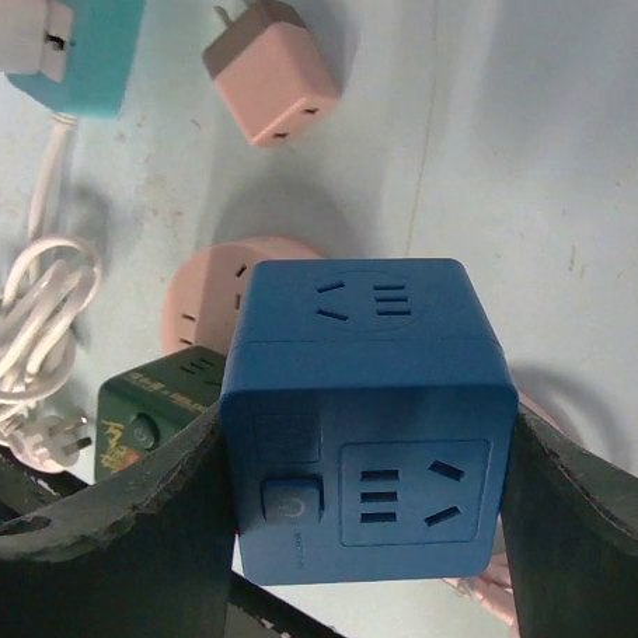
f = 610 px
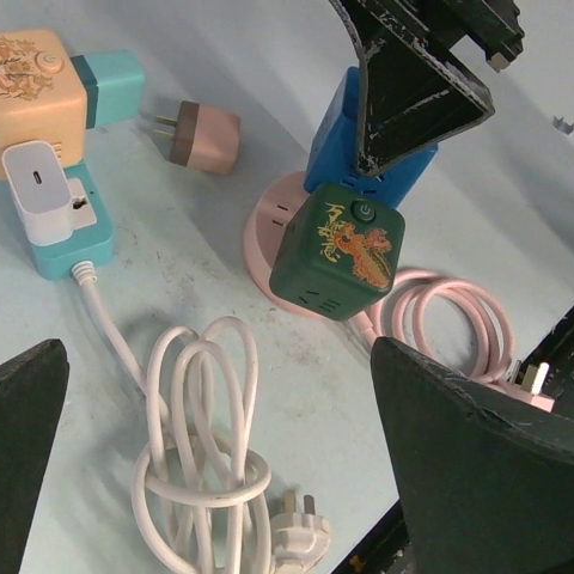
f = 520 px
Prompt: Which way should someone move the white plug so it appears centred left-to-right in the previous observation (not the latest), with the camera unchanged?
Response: Right.

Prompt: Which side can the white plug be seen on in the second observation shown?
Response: Left.

